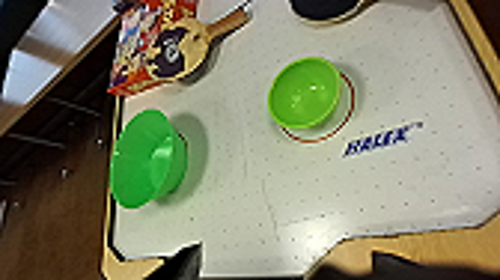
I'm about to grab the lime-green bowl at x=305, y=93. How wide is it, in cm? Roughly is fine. That'd be about 10 cm.
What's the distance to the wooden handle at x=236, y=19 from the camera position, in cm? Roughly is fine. That's 56 cm.
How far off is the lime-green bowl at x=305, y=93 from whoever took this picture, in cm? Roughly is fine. Roughly 43 cm from the viewpoint.
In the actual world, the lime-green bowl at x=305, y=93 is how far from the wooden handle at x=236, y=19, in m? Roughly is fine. 0.25 m
